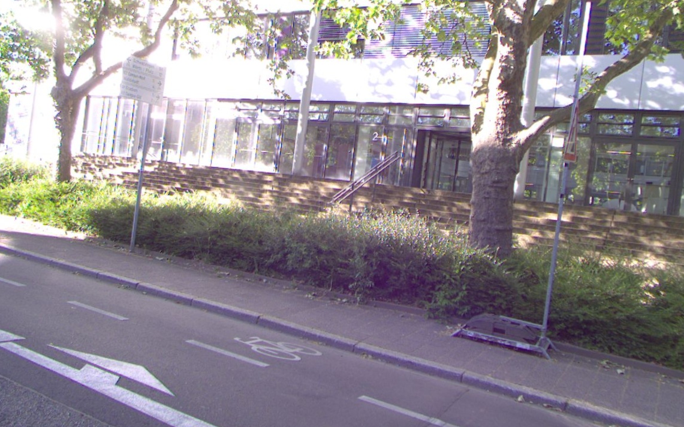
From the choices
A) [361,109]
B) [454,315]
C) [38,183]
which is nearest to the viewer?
[454,315]

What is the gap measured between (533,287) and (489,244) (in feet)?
2.72

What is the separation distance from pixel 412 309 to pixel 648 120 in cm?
1884

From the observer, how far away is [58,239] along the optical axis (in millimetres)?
11703

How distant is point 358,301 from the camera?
351 inches

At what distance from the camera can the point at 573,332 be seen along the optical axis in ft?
25.2

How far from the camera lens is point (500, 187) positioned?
869 centimetres

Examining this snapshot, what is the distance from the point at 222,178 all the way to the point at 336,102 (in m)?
6.25

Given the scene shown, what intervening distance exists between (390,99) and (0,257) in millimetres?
16217

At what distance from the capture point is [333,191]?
61.3ft

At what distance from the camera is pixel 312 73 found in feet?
66.7

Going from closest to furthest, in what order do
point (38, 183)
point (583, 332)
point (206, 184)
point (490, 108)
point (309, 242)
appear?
point (583, 332)
point (490, 108)
point (309, 242)
point (38, 183)
point (206, 184)

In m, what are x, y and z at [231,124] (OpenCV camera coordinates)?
(-5.35, -4.11, 28.18)

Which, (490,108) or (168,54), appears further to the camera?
(168,54)

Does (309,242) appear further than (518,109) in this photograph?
Yes

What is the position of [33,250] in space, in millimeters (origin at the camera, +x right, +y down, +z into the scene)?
(-5468, 628, 10208)

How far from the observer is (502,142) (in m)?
8.73

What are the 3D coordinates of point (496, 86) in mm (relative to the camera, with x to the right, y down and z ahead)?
(2248, -1786, 8724)

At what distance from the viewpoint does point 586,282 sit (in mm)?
8084

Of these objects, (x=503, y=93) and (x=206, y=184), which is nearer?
(x=503, y=93)

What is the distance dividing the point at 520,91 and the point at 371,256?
3.18 m

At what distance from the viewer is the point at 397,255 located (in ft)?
28.8

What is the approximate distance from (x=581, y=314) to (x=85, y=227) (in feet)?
31.5
